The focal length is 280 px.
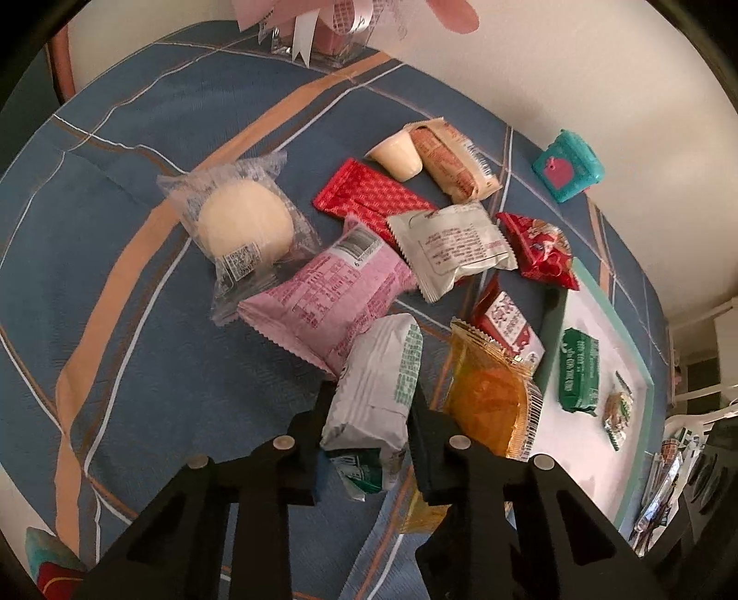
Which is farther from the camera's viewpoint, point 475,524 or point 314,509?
point 314,509

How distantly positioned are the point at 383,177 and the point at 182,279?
16.4 cm

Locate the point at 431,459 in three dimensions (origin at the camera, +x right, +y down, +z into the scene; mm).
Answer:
(19, 42, 74)

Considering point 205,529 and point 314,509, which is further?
point 314,509

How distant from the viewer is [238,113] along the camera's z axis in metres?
0.19

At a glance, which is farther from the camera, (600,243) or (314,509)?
(600,243)

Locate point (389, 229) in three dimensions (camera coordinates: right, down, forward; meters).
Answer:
(0.015, -0.061, 0.190)

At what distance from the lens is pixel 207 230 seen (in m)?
0.13

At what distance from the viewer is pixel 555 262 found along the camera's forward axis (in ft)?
0.68

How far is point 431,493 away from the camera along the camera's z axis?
0.07m

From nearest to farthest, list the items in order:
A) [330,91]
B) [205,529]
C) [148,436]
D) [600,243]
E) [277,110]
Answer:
[205,529] → [148,436] → [277,110] → [330,91] → [600,243]

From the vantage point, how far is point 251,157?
18.4cm

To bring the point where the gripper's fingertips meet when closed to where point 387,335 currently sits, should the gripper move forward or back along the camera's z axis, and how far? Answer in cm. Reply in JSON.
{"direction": "back", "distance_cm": 2.9}

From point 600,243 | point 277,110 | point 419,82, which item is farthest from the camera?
point 600,243

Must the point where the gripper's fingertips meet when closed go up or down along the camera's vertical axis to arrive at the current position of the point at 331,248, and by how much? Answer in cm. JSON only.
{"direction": "up", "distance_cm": 7.1}

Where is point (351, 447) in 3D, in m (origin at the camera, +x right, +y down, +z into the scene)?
(-0.005, 0.040, 0.081)

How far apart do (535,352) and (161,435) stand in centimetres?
25.5

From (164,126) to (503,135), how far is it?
0.42 m

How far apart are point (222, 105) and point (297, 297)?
0.758 ft

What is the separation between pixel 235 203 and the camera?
131 millimetres

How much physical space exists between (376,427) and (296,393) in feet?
0.28

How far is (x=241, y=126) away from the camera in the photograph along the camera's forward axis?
19.0 cm

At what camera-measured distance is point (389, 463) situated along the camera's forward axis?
84mm

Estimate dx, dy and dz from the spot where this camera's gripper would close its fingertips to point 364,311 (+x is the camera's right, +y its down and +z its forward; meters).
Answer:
(-0.002, -0.037, 0.013)

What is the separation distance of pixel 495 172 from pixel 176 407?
1.167 ft

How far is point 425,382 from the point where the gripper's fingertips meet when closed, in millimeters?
62

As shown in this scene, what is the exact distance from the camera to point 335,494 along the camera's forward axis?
0.14 meters
